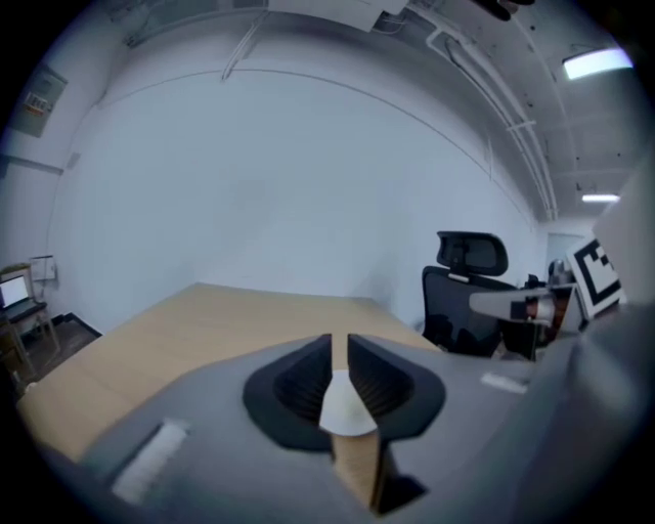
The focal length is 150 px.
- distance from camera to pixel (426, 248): 39 in
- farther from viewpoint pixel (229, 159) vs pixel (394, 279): pixel (394, 279)
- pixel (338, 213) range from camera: 32 in
